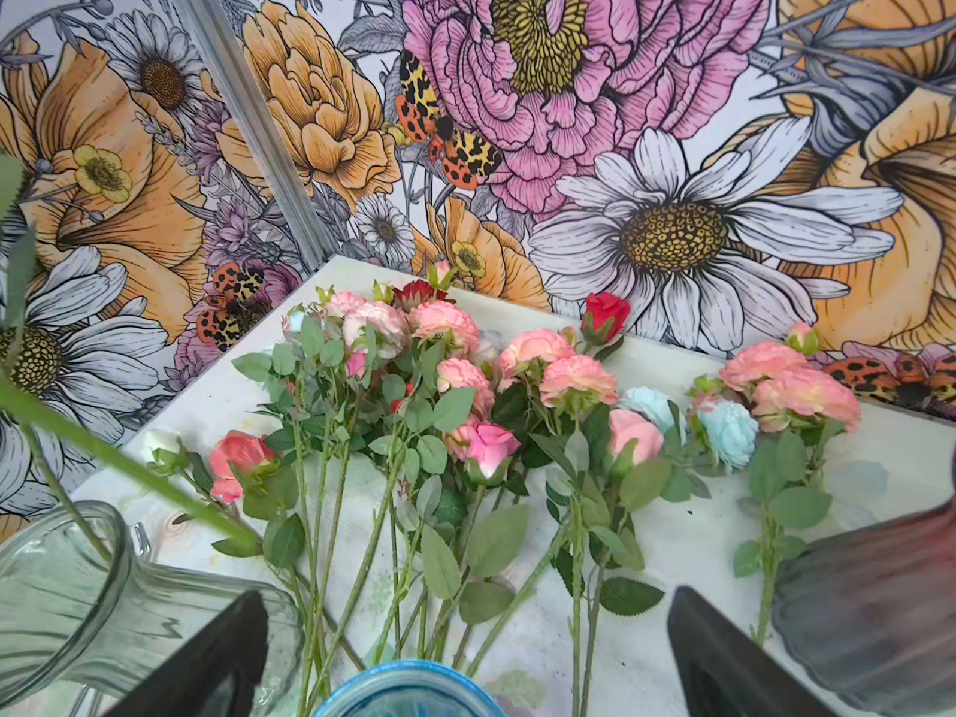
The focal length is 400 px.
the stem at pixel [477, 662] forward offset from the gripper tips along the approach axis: 14 cm
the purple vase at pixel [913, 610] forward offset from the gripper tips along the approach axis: 8 cm
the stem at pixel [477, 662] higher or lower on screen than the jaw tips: lower
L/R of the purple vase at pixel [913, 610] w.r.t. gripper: right
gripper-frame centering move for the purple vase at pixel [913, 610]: 24 cm to the right, 11 cm down
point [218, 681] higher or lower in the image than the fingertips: lower
